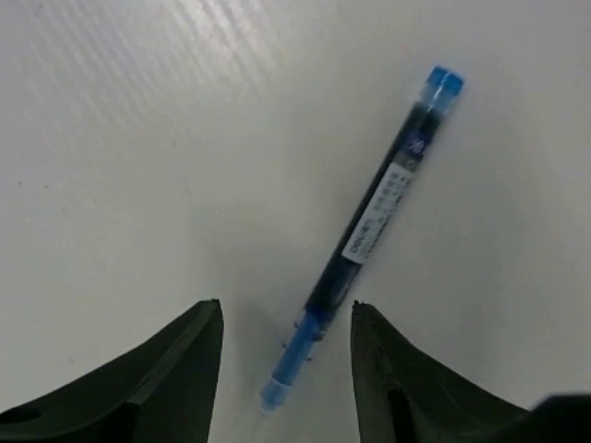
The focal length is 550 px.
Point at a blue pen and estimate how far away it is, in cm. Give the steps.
Location: (397, 170)
Endpoints: (266, 411), (450, 72)
Size in the image = √((450 − 266)² + (411 − 72)²) = 386 px
Actual size ≈ 11.6 cm
Depth = focal length × actual size ÷ size in the image = 550 × 11.6 ÷ 386 = 16.5 cm
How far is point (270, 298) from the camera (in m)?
0.170
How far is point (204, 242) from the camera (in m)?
0.165
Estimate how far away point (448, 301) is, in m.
0.169
